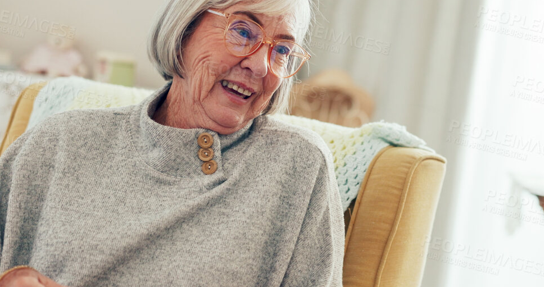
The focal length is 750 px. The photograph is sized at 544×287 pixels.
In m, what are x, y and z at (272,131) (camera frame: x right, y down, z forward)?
(0.00, -0.02, 1.37)

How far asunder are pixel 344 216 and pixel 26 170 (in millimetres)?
606

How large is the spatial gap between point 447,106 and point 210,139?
2213mm

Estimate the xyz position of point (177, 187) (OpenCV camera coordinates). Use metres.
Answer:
(-0.16, 0.07, 1.28)

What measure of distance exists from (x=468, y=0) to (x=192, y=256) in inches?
96.3

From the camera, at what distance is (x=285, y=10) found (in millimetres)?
1378

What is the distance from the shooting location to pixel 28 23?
3350mm

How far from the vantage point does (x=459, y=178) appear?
330 centimetres

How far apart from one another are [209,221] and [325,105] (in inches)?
83.3

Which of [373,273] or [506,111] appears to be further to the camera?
[506,111]

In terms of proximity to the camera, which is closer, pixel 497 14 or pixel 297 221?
pixel 297 221

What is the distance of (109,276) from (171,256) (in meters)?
0.11

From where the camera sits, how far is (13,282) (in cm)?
104

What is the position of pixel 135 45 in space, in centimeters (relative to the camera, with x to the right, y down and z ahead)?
(-60, -43, 333)

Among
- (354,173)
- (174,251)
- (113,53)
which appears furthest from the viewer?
(113,53)

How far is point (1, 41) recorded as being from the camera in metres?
3.34

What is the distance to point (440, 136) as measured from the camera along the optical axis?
333 centimetres

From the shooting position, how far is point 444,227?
3.34 meters

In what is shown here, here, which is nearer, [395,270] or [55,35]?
[395,270]

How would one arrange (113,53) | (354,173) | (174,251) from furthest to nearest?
(113,53)
(354,173)
(174,251)

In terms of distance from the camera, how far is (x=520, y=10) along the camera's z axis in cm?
325

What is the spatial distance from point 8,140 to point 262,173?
2.19ft

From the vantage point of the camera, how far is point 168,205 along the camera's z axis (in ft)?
4.11
